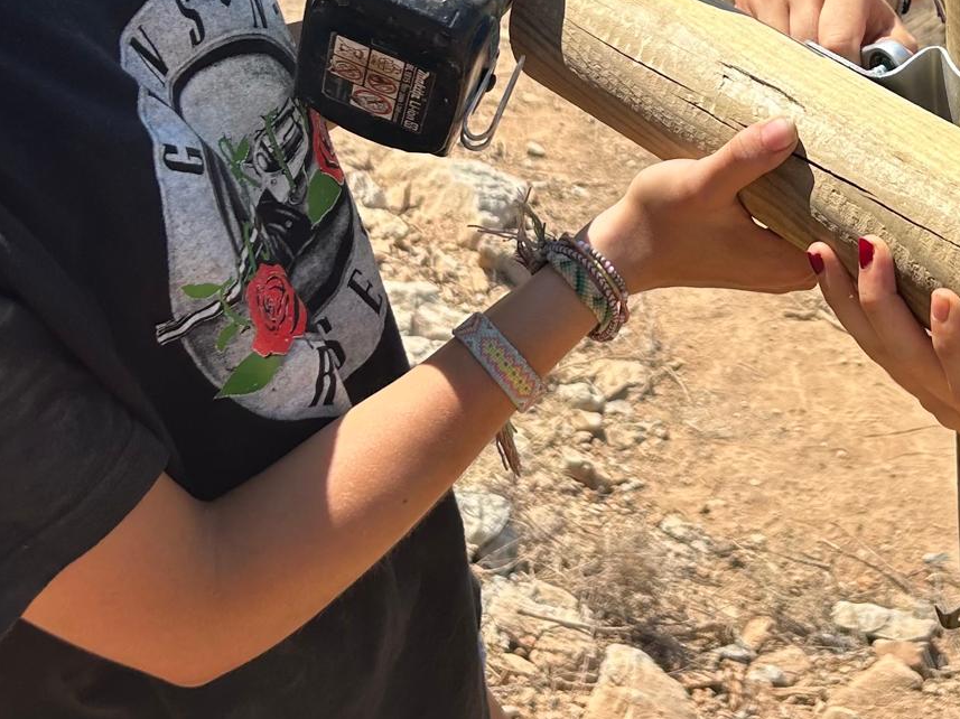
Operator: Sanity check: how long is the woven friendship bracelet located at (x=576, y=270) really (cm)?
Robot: Looks like 6.7 cm.
